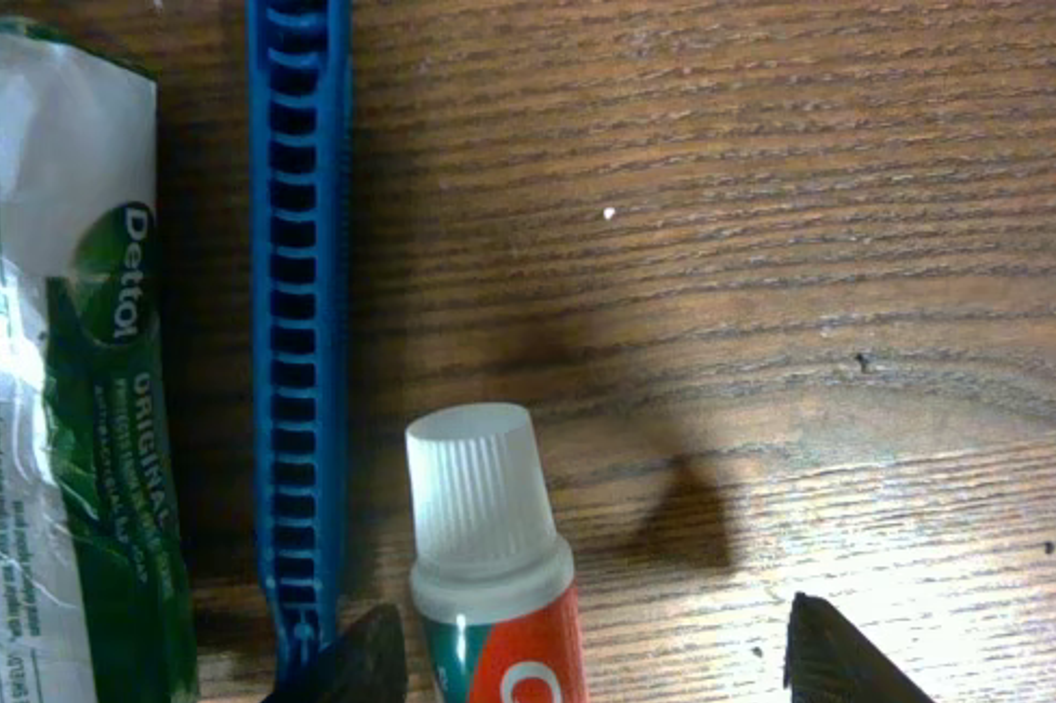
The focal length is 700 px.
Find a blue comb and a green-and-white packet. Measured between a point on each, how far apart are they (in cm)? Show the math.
Blue comb: at (310, 65), depth: about 8.3 cm
Green-and-white packet: at (42, 673), depth: about 7.7 cm
Gap across the image: about 7.5 cm
Depth gap = 8.3 - 7.7 = 0.6 cm
Straight-line distance = sqrt(gap across the image^2 + depth gap^2) = sqrt(7.5^2 + 0.6^2) = 7.5 cm
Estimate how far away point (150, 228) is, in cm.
8.3
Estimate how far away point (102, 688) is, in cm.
8.1
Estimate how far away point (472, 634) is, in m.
0.088
